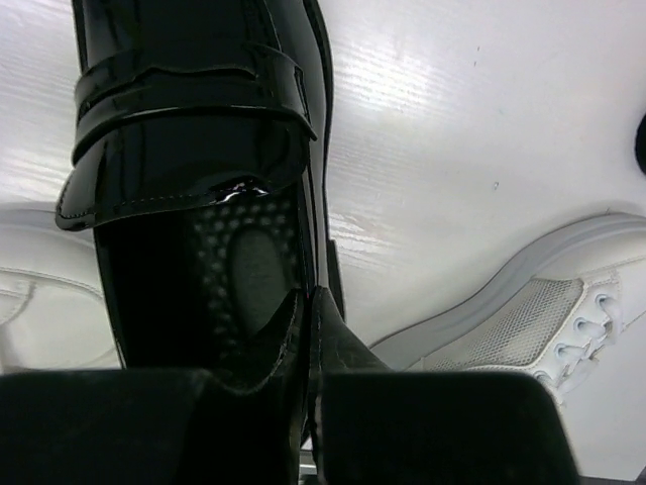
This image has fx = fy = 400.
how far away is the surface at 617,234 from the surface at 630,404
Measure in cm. Looks like 21.1 cm.
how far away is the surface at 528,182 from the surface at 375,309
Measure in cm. Looks like 13.1 cm.
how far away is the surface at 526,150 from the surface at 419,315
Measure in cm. Looks like 13.0 cm.
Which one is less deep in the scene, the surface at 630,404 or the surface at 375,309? The surface at 375,309 is closer.
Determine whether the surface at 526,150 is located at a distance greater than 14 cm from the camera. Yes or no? yes
